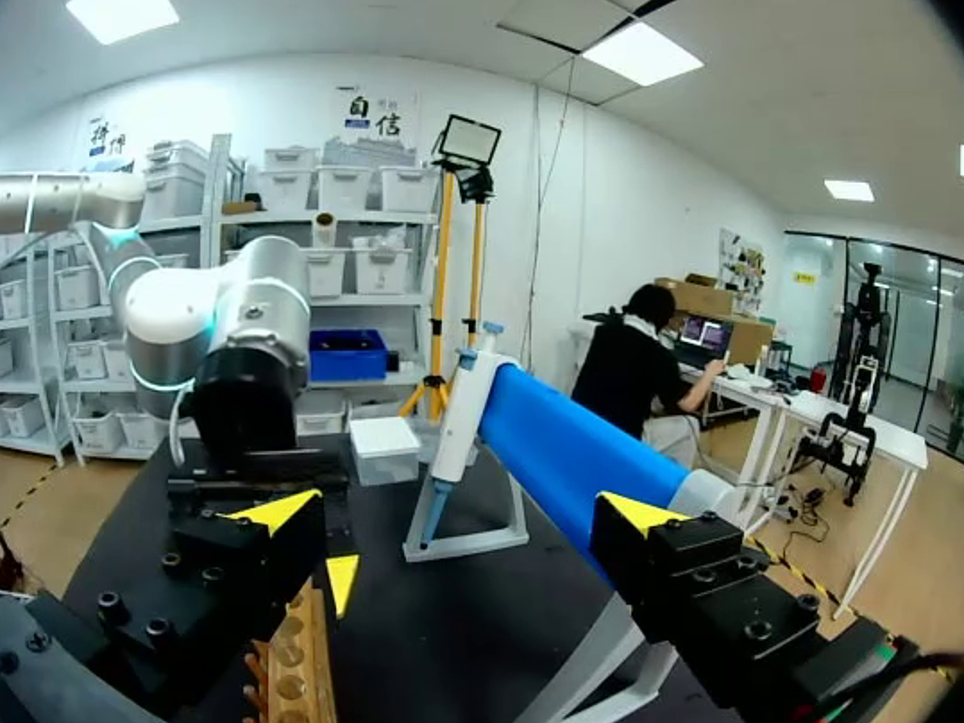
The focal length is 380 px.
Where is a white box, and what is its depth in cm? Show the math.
Location: (385, 446)
Edge pixels: (354, 454), (420, 446)
Span in pixels = √((420 − 354)² + (454 − 446)²) = 66 px
Real span ≈ 10.6 cm
Depth = focal length × real span ÷ span in pixels = 380 × 10.6 ÷ 66 = 61.0 cm
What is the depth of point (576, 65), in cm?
190.3
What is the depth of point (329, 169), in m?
1.606
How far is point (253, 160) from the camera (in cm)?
183.4
